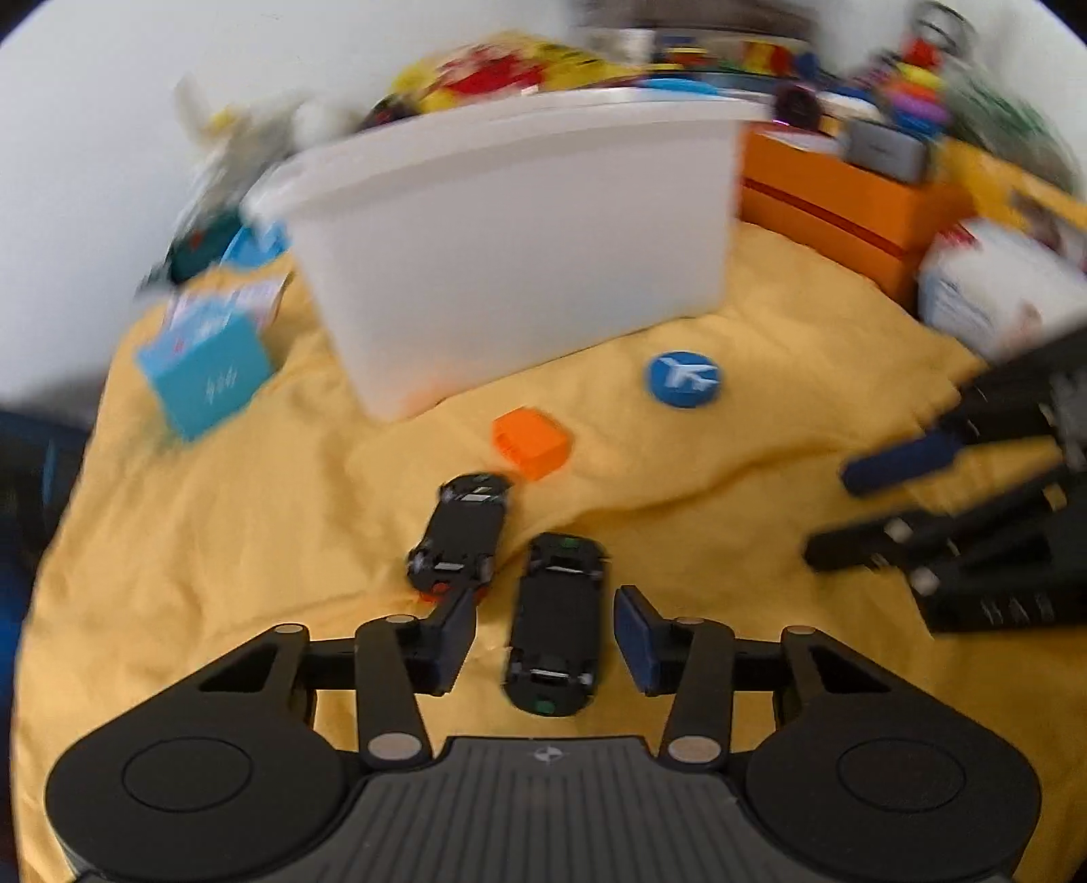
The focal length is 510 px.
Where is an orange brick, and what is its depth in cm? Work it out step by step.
Pixel: (530, 441)
Edge pixels: (505, 414), (558, 467)
Apparent size = sqrt((558 - 505)^2 + (467 - 414)^2) = 75 px
Real size ≈ 3.4 cm
Distance = focal length * real size / apparent size = 510 * 3.4 / 75 = 23.1 cm
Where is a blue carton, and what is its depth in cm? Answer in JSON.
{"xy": [202, 370], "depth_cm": 25.4}
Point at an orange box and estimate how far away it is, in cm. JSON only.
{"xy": [844, 196], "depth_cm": 28.8}
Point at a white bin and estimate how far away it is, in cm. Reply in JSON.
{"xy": [515, 259], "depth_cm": 21.9}
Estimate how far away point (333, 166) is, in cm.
14.9
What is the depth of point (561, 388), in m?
0.252
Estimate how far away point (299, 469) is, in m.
0.228
